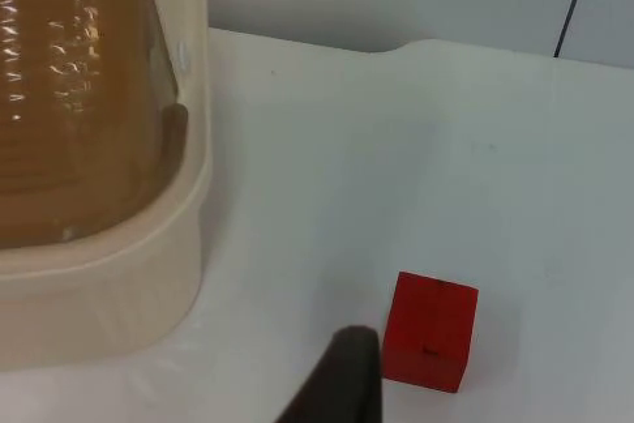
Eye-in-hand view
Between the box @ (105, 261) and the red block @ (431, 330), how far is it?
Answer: Roughly 18.5 centimeters
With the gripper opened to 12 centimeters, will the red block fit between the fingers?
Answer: Yes
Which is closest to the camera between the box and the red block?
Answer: The box
